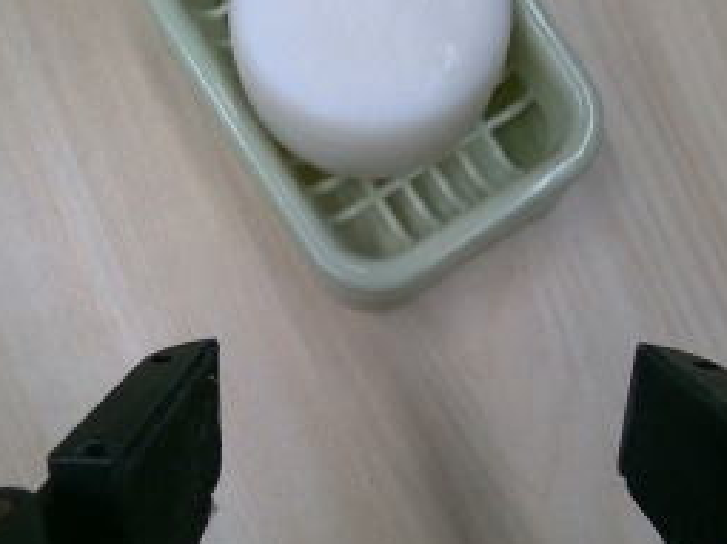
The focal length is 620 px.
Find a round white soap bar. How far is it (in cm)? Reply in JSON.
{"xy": [369, 66], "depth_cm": 13.4}
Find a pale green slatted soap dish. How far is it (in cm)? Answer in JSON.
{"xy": [386, 234], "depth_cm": 17.3}
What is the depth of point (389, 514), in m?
0.182
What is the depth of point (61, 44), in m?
0.192
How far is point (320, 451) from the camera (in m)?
0.184
